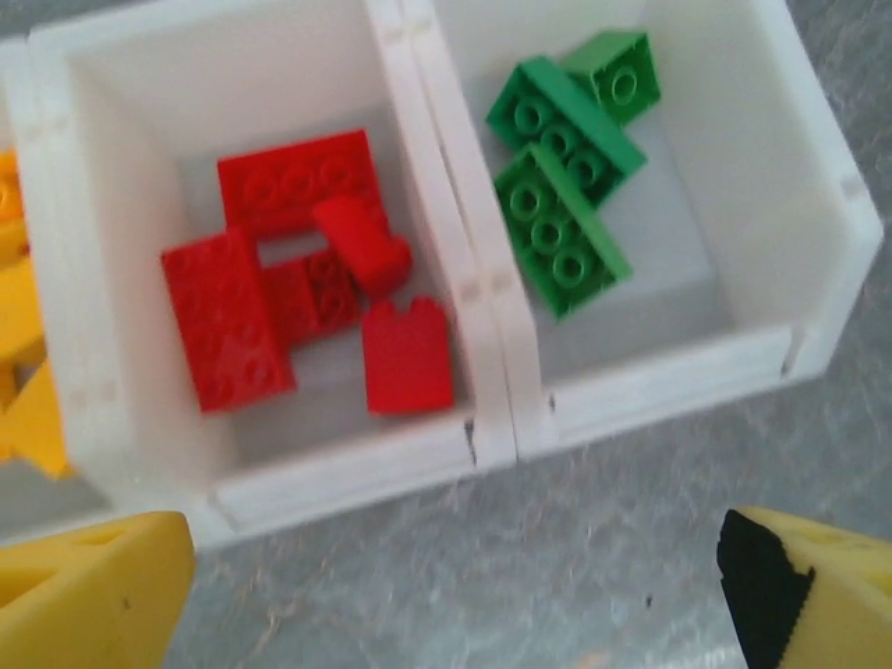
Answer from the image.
> If the robot pushed the green lego @ x=567, y=254 sideways toward the small red studded plastic brick @ x=237, y=356, would it push to the left or right, as seen by the camera?
left
> Splitting the image down the middle, would the left piece hold more or less of the small red studded plastic brick @ x=237, y=356 than the right piece?
more
